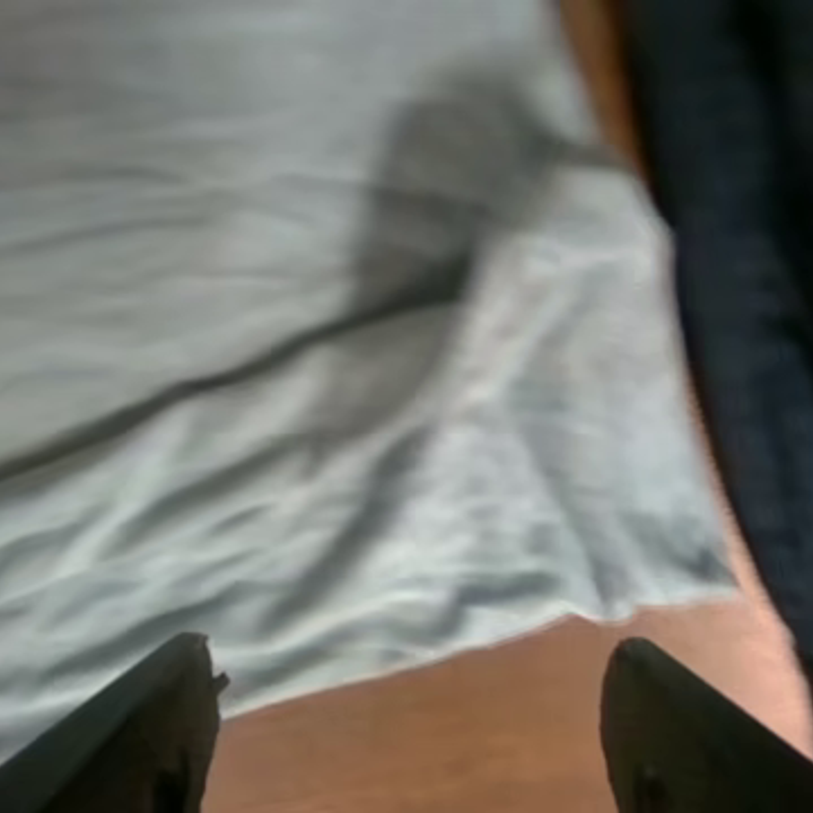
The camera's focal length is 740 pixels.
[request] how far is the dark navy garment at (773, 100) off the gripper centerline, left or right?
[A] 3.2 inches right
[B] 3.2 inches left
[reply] [A]
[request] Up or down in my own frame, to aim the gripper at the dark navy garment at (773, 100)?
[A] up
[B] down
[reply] [A]
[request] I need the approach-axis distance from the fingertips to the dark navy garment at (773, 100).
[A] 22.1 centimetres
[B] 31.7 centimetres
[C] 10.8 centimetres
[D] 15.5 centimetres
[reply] [C]
